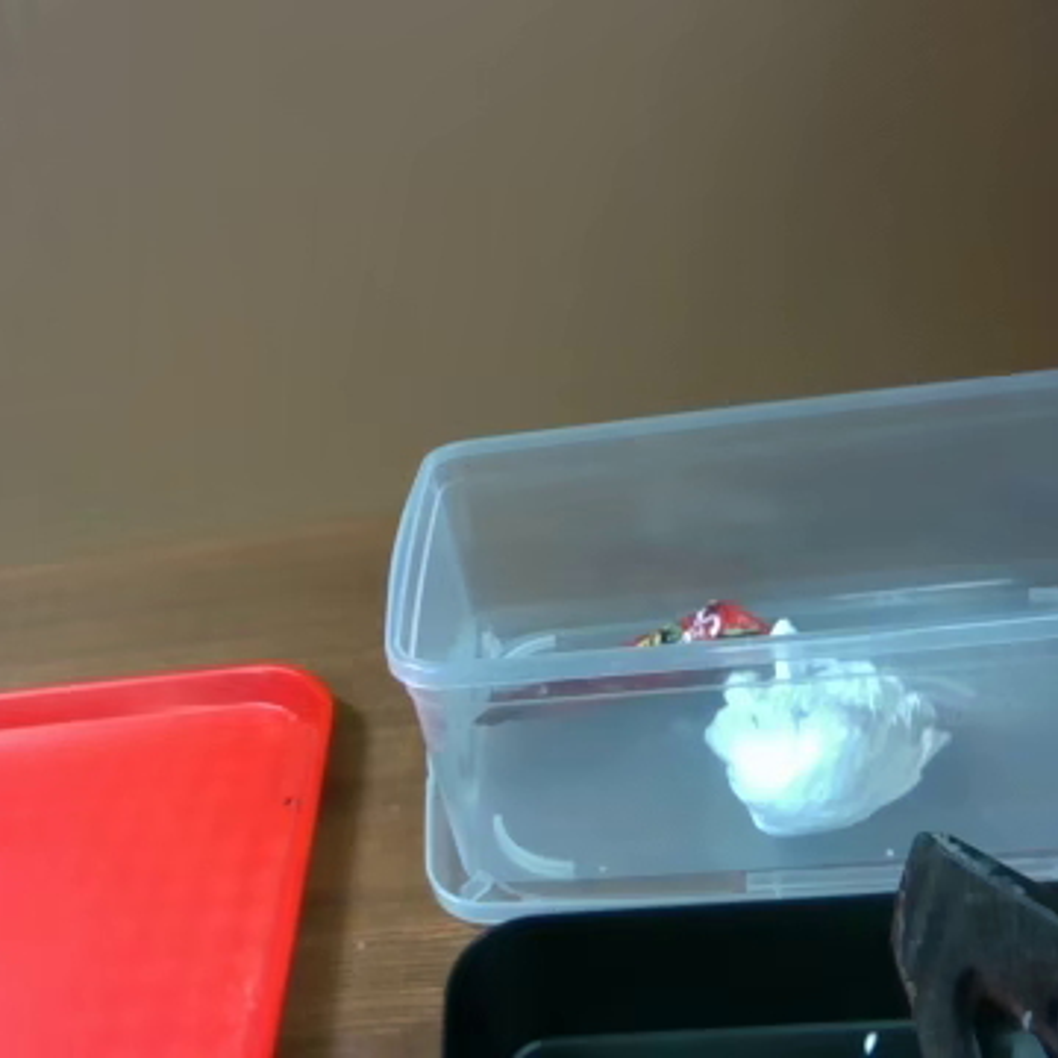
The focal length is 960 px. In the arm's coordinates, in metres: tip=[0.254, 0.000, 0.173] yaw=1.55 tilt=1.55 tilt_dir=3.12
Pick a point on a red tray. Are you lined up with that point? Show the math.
Red tray: pixel (130, 789)
Where the gripper would land, going straight down: below the image
Error right in the image ≈ -0.165 m
Error up in the image ≈ 0.254 m
Image right, in the arm's axes = (cos(yaw), sin(yaw)) = (cos(1.55), sin(1.55)) = (0.021, 1.000)
Image up, in the arm's axes = (-sin(yaw), cos(yaw)) = (-1.000, 0.021)
Move = error right * image right + error up * image up = -0.165 * (0.021, 1.000) + 0.254 * (-1.000, 0.021) = (-0.257, -0.160) m
Target = tip + move = (0.254, 0.000) + (-0.257, -0.160) = (-0.003, -0.160) m
Distance to move = sqrt((-0.257)^2 + (-0.160)^2) = 0.303 m
Lined up (within 0.02 m)? 0.303 >= 0.02, so no
